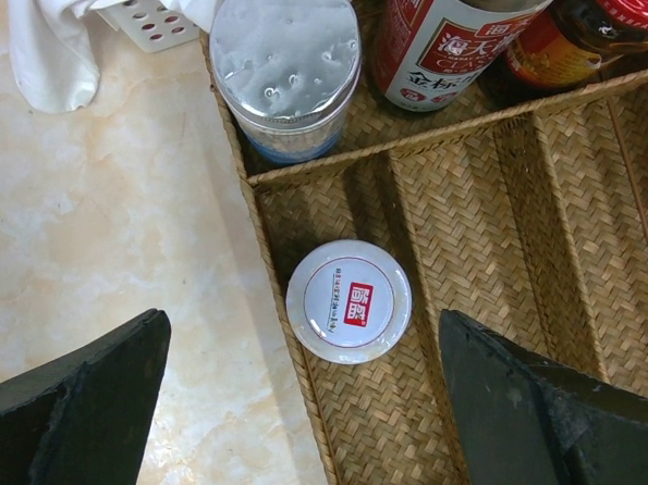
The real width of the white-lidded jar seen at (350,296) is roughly 0.061 m.
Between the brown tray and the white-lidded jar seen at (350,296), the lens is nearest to the white-lidded jar.
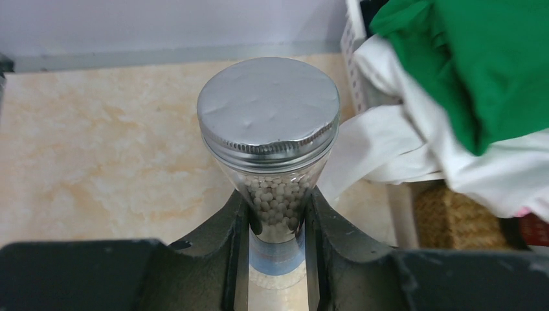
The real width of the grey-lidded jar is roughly 0.046 m.
